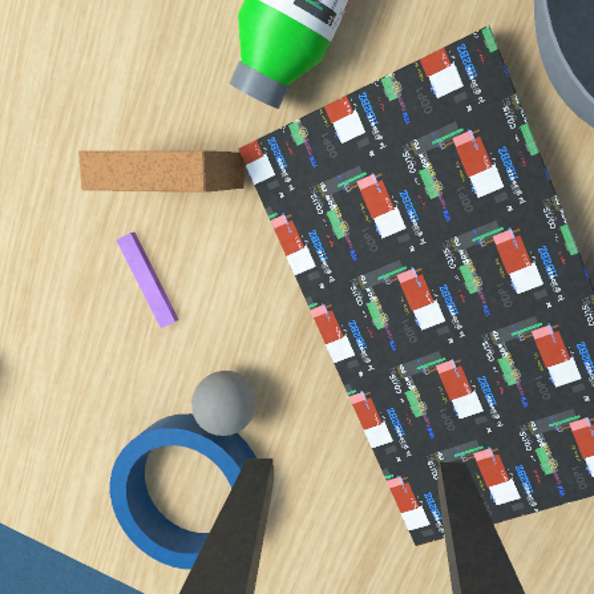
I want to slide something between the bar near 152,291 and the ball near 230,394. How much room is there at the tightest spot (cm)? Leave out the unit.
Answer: 4
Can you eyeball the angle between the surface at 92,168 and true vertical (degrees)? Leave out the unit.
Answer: 90
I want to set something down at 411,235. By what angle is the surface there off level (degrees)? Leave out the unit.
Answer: 0
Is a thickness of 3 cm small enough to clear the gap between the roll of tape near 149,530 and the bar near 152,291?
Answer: Yes
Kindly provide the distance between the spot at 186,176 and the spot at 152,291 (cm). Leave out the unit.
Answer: 10
